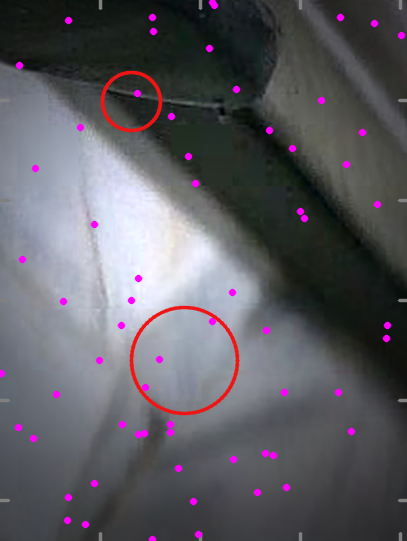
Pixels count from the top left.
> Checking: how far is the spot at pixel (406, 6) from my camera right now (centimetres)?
55.3 cm
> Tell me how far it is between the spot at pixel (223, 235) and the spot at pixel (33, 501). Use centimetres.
36.7 cm
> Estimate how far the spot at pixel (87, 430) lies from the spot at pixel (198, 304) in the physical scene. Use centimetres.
19.3 cm
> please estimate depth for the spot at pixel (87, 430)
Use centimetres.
86.3 cm
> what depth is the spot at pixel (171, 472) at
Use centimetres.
91.8 cm
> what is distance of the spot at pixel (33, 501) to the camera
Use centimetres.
83.2 cm
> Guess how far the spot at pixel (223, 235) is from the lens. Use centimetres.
95.0 cm
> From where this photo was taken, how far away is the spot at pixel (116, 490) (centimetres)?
88.1 cm
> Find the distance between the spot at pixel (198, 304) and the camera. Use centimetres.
93.5 cm
